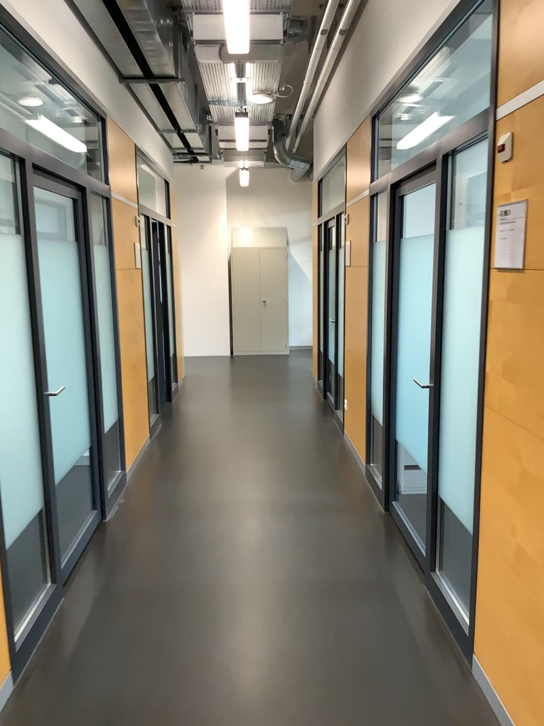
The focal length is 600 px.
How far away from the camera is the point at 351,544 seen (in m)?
3.51

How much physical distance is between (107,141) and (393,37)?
2.00 m

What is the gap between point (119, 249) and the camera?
4289 millimetres

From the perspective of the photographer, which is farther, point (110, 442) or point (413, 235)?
point (413, 235)

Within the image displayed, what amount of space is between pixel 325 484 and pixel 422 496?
29.0 inches

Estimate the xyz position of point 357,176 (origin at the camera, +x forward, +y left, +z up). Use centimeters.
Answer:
(457, -65, 135)

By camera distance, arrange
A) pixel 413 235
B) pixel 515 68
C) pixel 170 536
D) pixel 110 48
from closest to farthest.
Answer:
pixel 515 68
pixel 170 536
pixel 110 48
pixel 413 235

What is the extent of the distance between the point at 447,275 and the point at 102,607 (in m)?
2.25

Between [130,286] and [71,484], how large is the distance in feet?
5.80

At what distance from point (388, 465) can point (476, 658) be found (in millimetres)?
1967

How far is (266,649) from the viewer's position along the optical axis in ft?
8.35

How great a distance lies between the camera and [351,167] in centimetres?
478

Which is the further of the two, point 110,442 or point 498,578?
point 110,442

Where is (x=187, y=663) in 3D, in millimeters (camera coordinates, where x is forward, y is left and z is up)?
(2453, 340, -1251)

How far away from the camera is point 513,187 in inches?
77.6

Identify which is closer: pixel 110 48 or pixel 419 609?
pixel 419 609

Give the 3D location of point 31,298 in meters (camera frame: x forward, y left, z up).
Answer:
(2.66, 1.06, 0.25)

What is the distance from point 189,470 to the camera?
15.7 feet

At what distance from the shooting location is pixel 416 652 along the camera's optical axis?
8.26ft

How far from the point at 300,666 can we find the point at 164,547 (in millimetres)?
1288

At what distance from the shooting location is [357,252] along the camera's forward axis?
462cm

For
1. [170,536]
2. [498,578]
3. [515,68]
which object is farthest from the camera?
[170,536]

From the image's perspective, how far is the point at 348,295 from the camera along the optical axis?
4.95m
